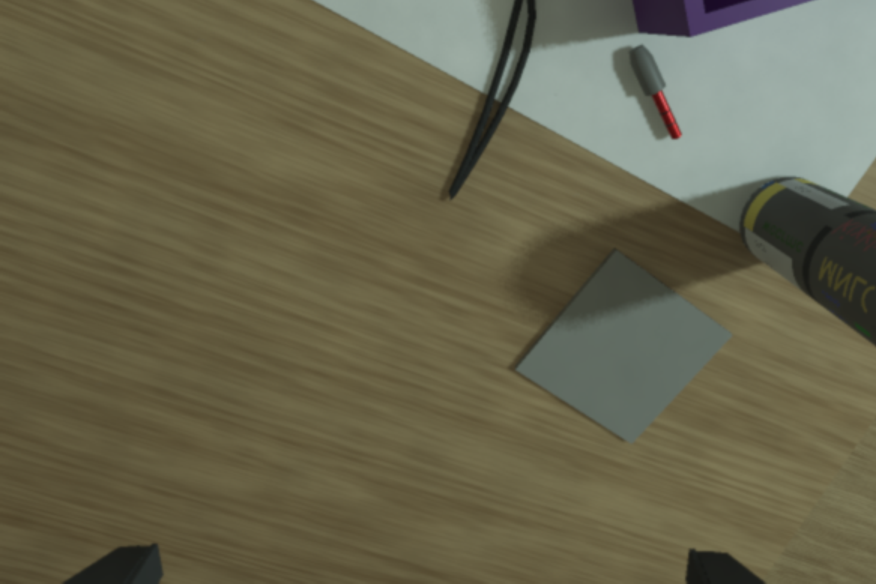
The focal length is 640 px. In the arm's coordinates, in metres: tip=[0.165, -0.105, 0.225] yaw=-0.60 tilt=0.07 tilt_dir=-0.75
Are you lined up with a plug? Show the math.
Plug: at (654, 86)
Going straight down, the gripper lands at: (432, 179)
Gap right in the picture ≈ 0.119 m
Gap up in the picture ≈ 0.052 m
Picture right, in the arm's axes = (cos(yaw), sin(yaw)) = (cos(-0.60), sin(-0.60)) = (0.825, -0.565)
Picture up, in the arm's axes = (-sin(yaw), cos(yaw)) = (0.565, 0.825)
Move = gap right · picture right + gap up · picture up = 0.119 · (0.825, -0.565) + 0.052 · (0.565, 0.825) = (0.128, -0.024) m
Goal = tip + move = (0.165, -0.105) + (0.128, -0.024) = (0.293, -0.129) m
Distance to move = √(0.128² + (-0.024)²) = 0.130 m
Lined up (within 0.02 m)? 0.130 ≥ 0.02, so no
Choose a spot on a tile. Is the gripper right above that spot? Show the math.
Tile: at (622, 347)
Going straight down, the gripper lands at: (432, 179)
Gap right in the picture ≈ 0.116 m
Gap up in the picture ≈ -0.108 m
Picture right, in the arm's axes = (cos(yaw), sin(yaw)) = (cos(-0.60), sin(-0.60)) = (0.825, -0.565)
Picture up, in the arm's axes = (-sin(yaw), cos(yaw)) = (0.565, 0.825)
Move = gap right · picture right + gap up · picture up = 0.116 · (0.825, -0.565) + (-0.108) · (0.565, 0.825) = (0.035, -0.155) m
Goal = tip + move = (0.165, -0.105) + (0.035, -0.155) = (0.200, -0.260) m
Distance to move = √(0.035² + (-0.155)²) = 0.159 m
Lined up (within 0.02 m)? 0.159 ≥ 0.02, so no
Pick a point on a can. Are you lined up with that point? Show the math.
Can: at (861, 269)
Going straight down, the gripper lands at: (432, 179)
Gap right in the picture ≈ 0.183 m
Gap up in the picture ≈ -0.014 m
Picture right, in the arm's axes = (cos(yaw), sin(yaw)) = (cos(-0.60), sin(-0.60)) = (0.825, -0.565)
Picture up, in the arm's axes = (-sin(yaw), cos(yaw)) = (0.565, 0.825)
Move = gap right · picture right + gap up · picture up = 0.183 · (0.825, -0.565) + (-0.014) · (0.565, 0.825) = (0.143, -0.115) m
Goal = tip + move = (0.165, -0.105) + (0.143, -0.115) = (0.308, -0.220) m
Distance to move = √(0.143² + (-0.115)²) = 0.184 m
Lined up (within 0.02 m)? 0.184 ≥ 0.02, so no
